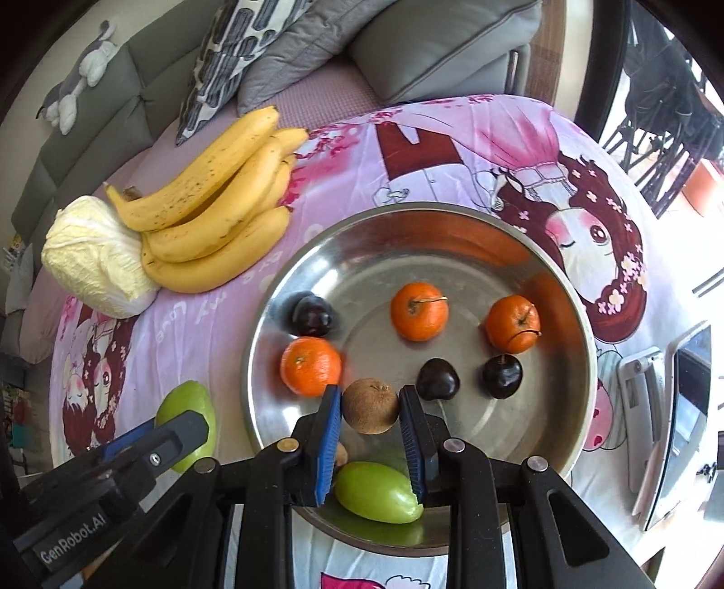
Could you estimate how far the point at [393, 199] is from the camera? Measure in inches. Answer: around 9 in
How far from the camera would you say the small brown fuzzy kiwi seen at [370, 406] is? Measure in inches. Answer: around 4 in
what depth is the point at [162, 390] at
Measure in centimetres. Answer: around 22 cm
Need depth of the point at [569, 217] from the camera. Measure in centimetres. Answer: around 19 cm
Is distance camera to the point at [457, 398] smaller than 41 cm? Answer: yes
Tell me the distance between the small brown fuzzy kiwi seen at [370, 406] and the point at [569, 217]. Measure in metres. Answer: around 0.23 m
